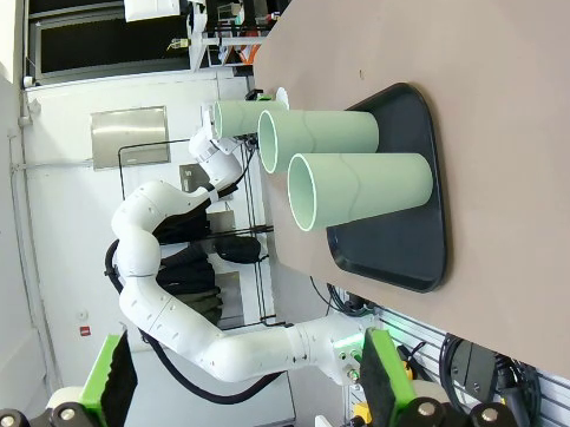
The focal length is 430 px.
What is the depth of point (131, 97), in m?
4.11
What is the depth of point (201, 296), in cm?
405.0
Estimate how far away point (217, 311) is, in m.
4.12
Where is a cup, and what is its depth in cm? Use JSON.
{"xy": [347, 186], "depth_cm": 43.8}
